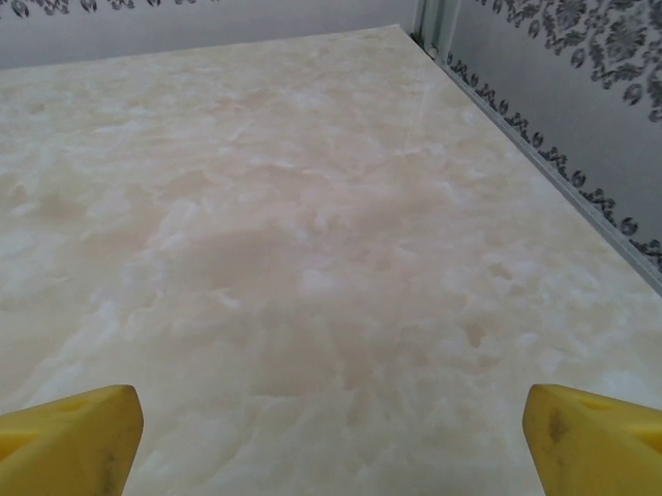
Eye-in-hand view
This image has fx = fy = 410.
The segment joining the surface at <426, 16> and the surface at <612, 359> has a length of 0.439 meters.
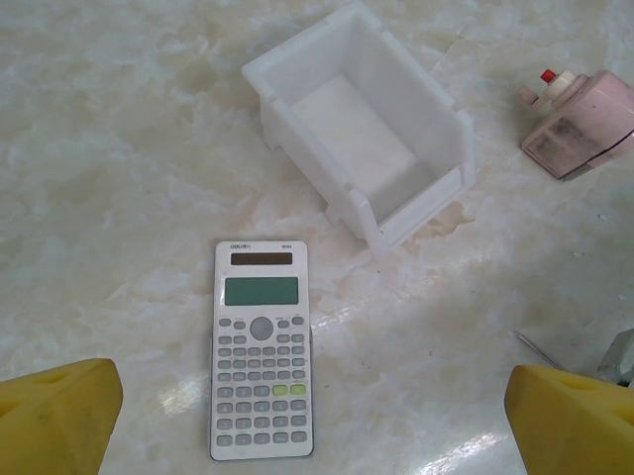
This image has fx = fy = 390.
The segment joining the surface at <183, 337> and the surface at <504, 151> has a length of 0.351 meters.
